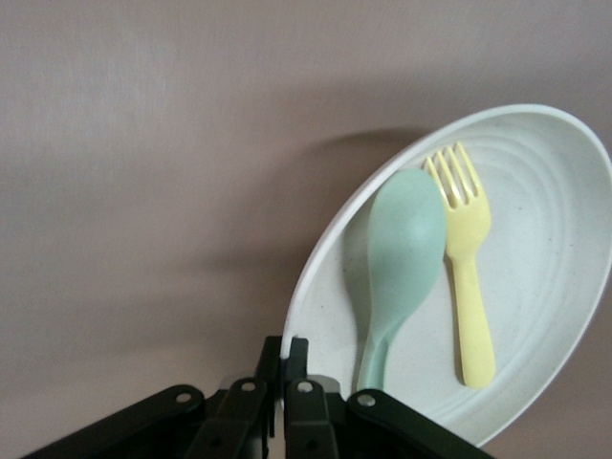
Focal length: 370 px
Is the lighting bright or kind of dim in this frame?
Kind of dim
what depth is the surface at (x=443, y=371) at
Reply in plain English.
206 millimeters.
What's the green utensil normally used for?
Scooping and eating food
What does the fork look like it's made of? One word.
Plastic
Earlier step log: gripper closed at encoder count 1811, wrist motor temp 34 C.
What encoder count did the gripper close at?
1811 counts
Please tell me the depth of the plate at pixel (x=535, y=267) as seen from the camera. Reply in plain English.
I'd estimate 198 millimeters.
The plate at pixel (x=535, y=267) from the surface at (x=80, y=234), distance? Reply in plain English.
Around 247 millimeters.
